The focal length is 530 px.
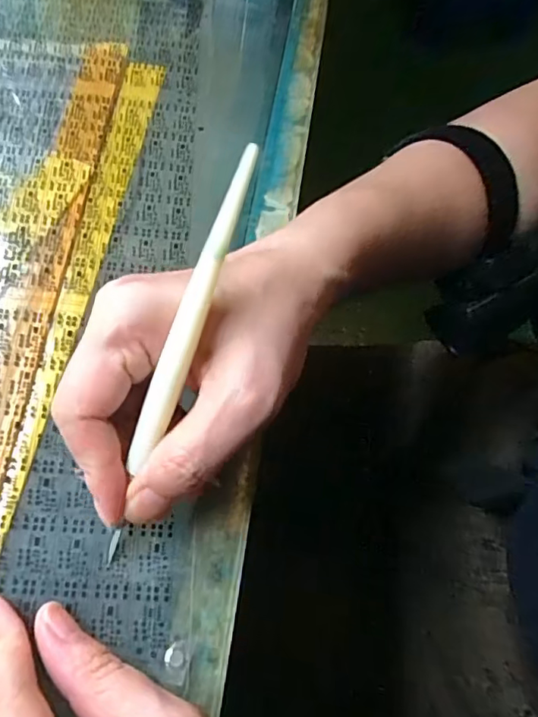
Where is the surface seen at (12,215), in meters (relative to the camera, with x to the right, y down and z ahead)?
(-0.126, -0.070, 0.240)

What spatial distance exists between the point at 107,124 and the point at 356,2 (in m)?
0.363

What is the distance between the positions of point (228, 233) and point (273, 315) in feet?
0.116

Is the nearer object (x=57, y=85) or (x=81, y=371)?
(x=81, y=371)

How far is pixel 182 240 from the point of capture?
0.262m

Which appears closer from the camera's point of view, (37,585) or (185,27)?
(37,585)

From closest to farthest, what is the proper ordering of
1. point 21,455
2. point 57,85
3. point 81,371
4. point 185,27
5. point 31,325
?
point 81,371 < point 21,455 < point 31,325 < point 57,85 < point 185,27

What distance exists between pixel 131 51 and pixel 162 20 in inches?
1.46

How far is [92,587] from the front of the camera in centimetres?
18.7

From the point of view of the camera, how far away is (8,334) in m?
0.217

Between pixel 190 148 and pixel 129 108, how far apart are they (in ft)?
0.144

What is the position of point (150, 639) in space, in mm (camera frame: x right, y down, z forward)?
(-43, 98, 184)

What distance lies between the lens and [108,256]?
0.247 m

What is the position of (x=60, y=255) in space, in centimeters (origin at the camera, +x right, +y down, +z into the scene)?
(-10.1, -5.0, 23.9)

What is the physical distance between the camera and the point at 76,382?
0.167 m

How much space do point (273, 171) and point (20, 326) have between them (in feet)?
0.533

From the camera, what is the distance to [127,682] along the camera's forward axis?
16.2 cm

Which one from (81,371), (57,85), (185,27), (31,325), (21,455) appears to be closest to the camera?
(81,371)

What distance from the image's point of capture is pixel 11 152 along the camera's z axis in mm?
258

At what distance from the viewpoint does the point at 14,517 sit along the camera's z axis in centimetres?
19.0

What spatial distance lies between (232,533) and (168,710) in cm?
6.7

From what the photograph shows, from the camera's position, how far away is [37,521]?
0.630 feet

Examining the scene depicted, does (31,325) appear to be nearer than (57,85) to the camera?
Yes
